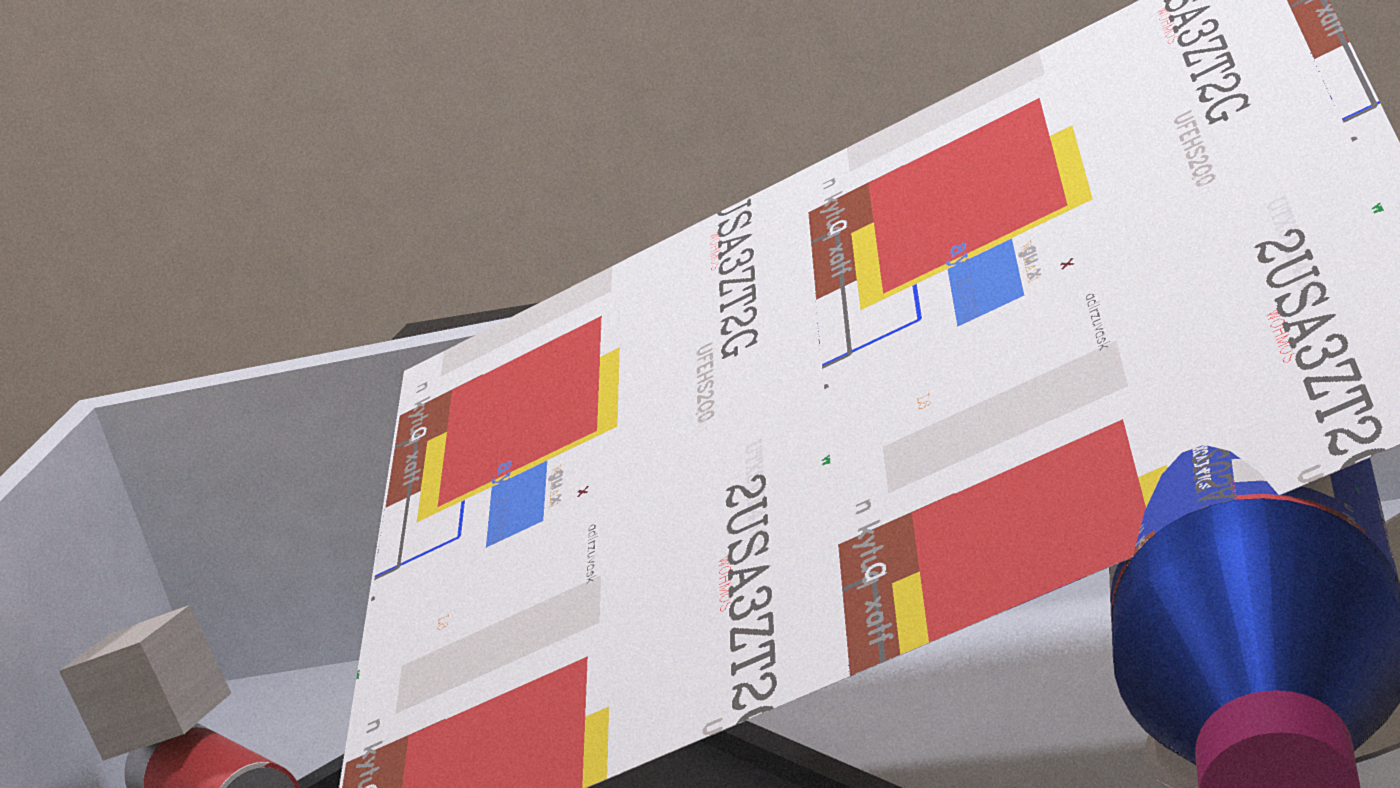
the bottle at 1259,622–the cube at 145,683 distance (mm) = 393
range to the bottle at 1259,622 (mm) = 439
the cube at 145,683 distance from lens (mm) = 705
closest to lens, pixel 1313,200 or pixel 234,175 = pixel 1313,200
